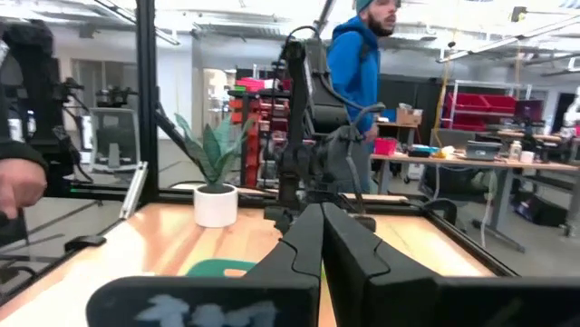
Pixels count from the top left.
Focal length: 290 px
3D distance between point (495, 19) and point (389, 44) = 1.47 m
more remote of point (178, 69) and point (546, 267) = point (178, 69)
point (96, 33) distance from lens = 4.42 m
